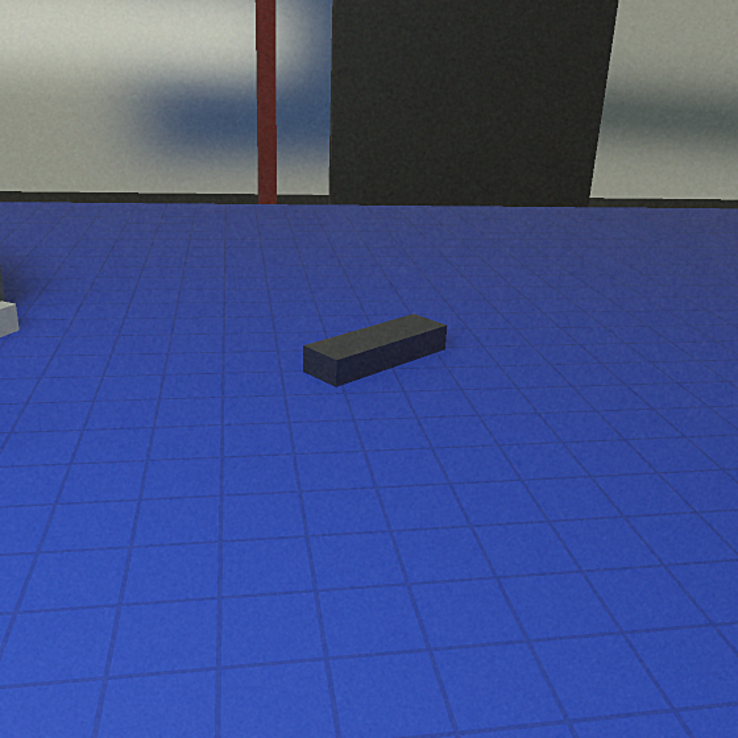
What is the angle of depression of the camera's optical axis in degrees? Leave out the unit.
23
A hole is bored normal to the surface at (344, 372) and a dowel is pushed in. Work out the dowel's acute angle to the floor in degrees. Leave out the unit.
0
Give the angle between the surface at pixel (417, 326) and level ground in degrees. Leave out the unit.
1
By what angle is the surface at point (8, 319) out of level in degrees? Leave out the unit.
90
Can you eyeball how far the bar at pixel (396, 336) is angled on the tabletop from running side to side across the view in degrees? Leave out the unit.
44
